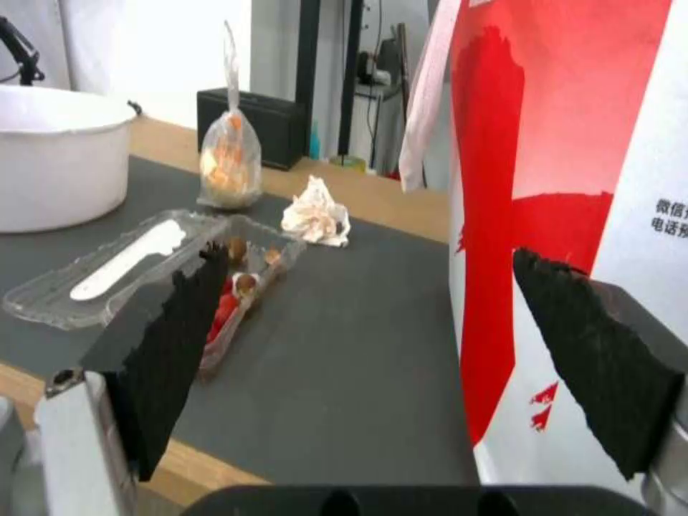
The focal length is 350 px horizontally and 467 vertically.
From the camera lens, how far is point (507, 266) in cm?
19.9

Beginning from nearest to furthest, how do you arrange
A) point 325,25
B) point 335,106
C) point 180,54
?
point 180,54 < point 325,25 < point 335,106

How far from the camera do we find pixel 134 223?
1.481 ft

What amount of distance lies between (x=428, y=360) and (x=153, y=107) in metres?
0.96

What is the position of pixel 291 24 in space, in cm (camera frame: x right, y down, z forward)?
(-16.1, -51.5, 102.6)

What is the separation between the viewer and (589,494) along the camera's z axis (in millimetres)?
49

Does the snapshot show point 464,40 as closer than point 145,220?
Yes

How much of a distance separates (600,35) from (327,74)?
4.304 feet

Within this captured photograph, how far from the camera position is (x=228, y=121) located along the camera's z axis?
52.6 centimetres

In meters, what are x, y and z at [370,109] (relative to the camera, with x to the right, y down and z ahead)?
(0.131, -0.609, 1.912)

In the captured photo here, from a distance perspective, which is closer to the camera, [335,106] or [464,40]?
[464,40]

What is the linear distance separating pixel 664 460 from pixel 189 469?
23.6 cm

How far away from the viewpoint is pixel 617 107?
153 mm

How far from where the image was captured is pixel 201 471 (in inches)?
8.78

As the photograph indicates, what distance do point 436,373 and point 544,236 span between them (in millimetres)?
174

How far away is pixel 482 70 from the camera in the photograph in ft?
0.69

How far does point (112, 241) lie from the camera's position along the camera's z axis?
0.41 m
